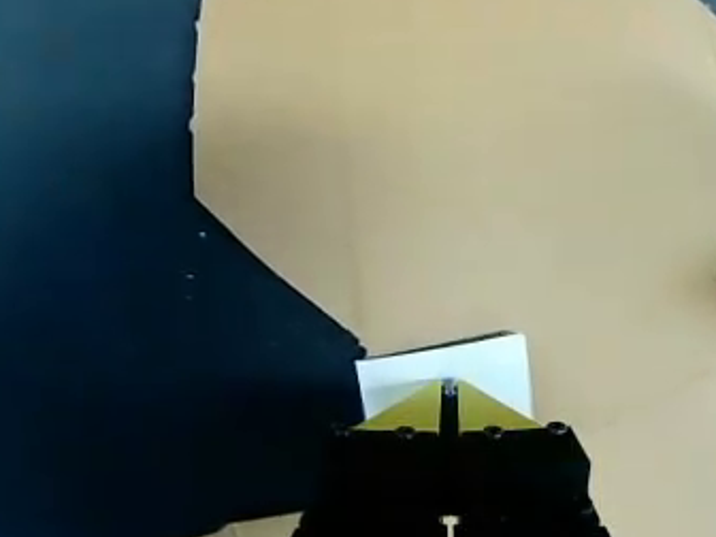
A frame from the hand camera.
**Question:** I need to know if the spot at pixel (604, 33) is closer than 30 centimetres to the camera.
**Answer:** Yes.

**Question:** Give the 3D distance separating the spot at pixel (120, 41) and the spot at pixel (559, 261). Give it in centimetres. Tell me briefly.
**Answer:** About 14.0 centimetres apart.

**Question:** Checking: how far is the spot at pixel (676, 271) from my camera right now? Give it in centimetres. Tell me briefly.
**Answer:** Roughly 12.9 centimetres.

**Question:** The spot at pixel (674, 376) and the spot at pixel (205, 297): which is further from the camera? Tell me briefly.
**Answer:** the spot at pixel (674, 376)

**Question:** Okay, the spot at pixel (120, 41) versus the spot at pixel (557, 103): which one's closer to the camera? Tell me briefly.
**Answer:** The spot at pixel (120, 41) is closer to the camera.

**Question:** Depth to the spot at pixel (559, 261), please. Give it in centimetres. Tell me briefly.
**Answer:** It's roughly 12.0 centimetres from the lens.

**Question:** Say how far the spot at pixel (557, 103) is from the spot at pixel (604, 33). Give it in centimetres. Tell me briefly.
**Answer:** Just about 4.4 centimetres.

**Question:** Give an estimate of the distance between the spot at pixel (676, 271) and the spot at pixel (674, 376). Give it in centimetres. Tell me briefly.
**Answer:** Estimated: 3.8 centimetres.

